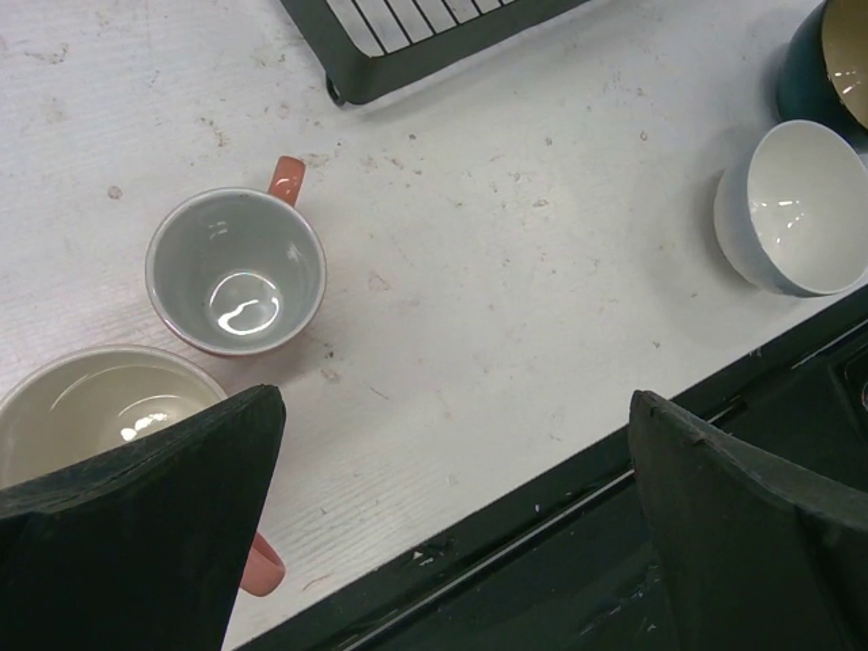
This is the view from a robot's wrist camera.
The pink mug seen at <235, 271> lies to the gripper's left.
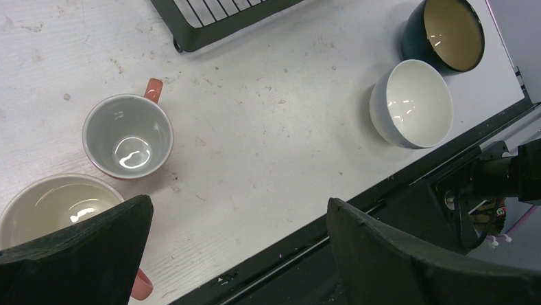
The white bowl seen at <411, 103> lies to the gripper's right.
